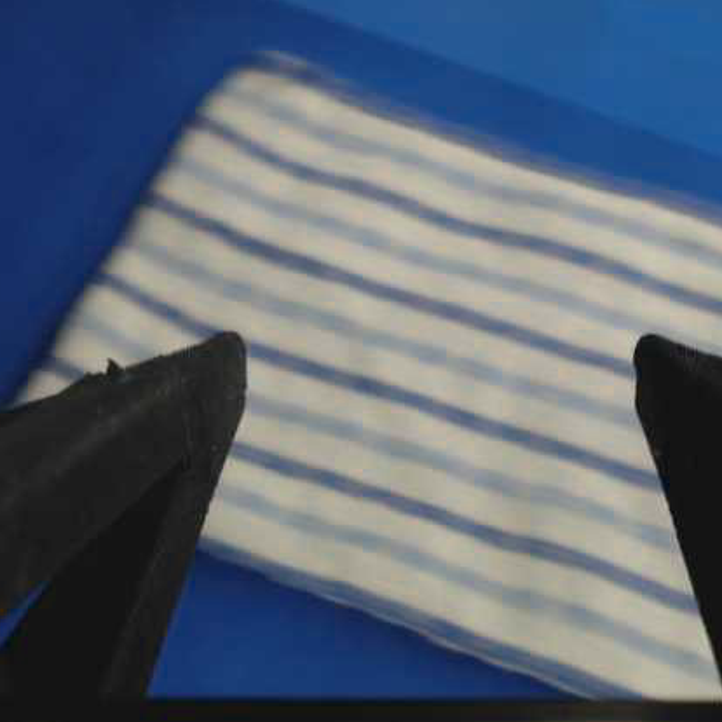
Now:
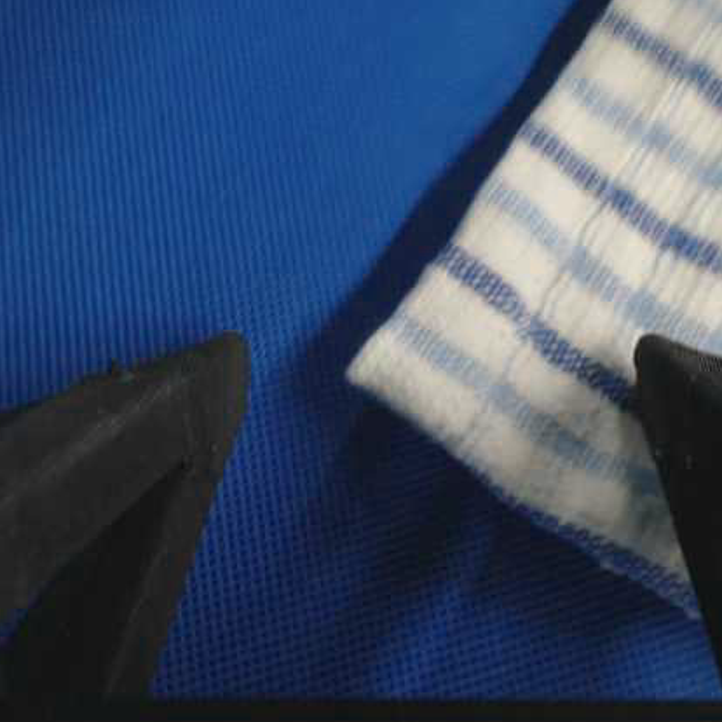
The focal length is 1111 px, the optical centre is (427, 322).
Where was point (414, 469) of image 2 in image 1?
hidden
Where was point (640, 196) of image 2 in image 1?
[185, 309]
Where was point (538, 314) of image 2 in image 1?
hidden
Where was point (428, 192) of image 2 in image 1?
[47, 326]
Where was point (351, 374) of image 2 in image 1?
out of view
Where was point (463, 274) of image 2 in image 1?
[61, 374]
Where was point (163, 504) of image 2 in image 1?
on the gripper
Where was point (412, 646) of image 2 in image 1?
hidden
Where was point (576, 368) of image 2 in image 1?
hidden
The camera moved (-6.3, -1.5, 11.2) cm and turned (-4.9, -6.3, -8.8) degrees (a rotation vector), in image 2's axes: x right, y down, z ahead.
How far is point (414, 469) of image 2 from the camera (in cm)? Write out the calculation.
Same point in image 1: hidden, so can't triangulate
Depth by eye ~ 16.4 cm
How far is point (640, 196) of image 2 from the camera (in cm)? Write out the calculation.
Same point in image 1: (185, 309)
Lens distortion: small
Without the rotation = (185, 309) rotated by (4.9, 6.3, 8.8) degrees = (321, 188)
Parallax in x = 321 - 640 = -319 px
Pixels from centre = 321 - 427 = -106 px
Depth = (focal length * move right - pixels from centre * move ahead) / parallax = (1111 * (-6.3) - (-106) * 11.2) / (-319) = (-6999.3 - (-1187.2)) / (-319) = -5812.1 / (-319) = 18.2 cm
